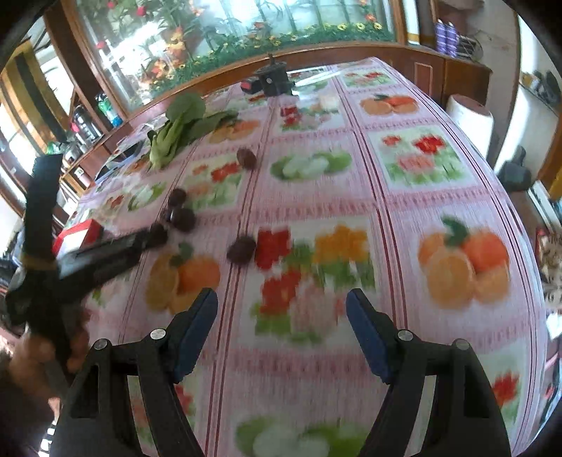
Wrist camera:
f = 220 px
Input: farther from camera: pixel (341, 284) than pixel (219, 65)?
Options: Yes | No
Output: No
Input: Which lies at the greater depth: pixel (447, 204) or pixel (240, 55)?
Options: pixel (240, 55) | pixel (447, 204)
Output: pixel (240, 55)
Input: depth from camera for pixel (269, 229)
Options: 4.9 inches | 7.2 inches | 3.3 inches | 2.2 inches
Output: 7.2 inches
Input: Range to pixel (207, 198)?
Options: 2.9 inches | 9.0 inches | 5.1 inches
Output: 9.0 inches
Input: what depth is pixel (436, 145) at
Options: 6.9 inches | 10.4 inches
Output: 6.9 inches
